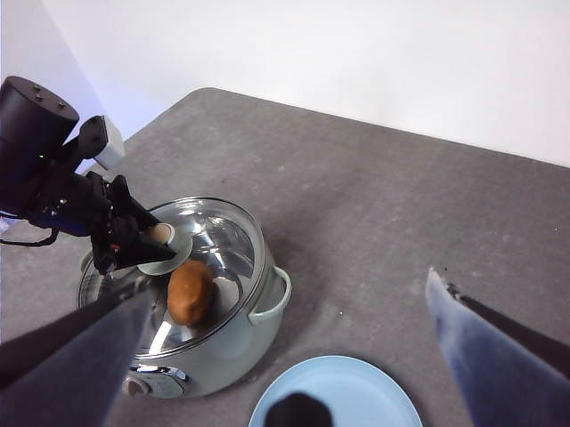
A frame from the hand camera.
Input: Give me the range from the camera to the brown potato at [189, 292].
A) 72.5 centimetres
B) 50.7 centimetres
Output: B
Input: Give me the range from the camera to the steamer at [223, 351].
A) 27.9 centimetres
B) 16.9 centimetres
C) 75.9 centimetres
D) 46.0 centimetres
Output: D
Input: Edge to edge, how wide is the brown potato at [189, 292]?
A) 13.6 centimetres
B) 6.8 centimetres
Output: B
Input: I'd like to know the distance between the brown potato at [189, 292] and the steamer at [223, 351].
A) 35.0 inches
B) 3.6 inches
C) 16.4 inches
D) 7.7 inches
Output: B
